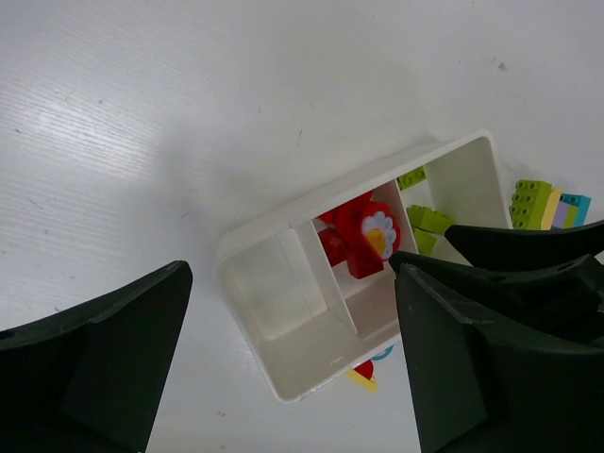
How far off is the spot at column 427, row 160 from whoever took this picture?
Around 0.307 m.
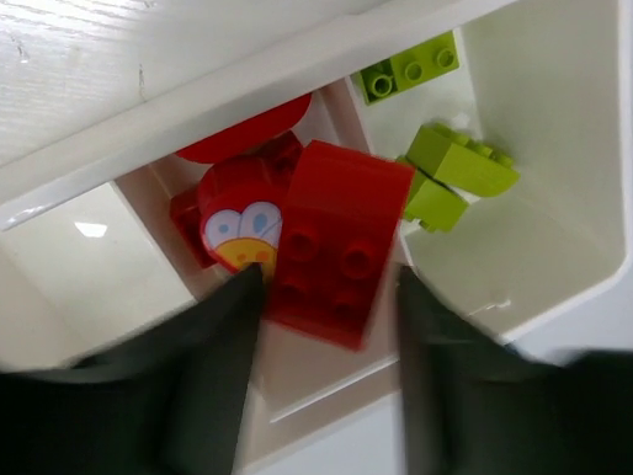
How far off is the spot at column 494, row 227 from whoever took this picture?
Around 0.256 m.
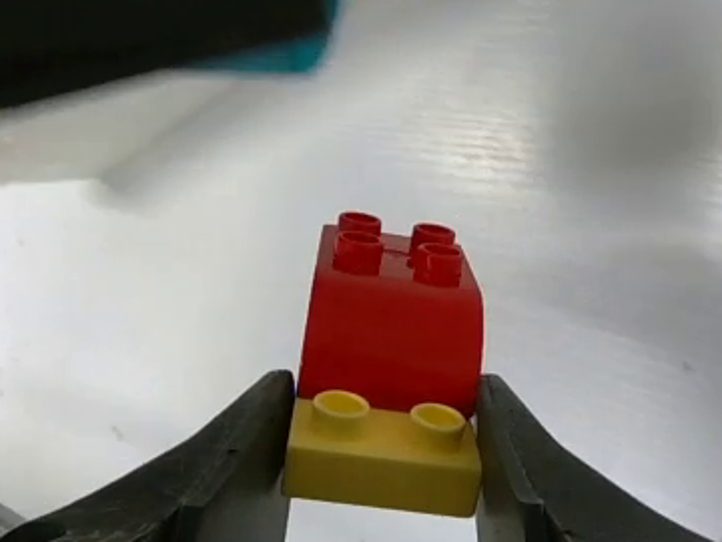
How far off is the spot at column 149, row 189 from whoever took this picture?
Around 0.405 m.
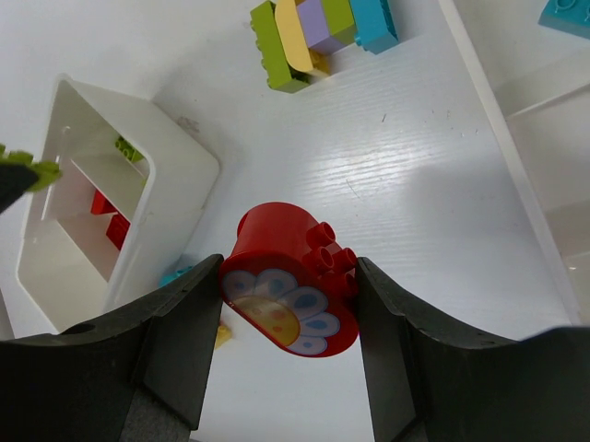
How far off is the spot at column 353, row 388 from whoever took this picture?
Around 0.335 m.
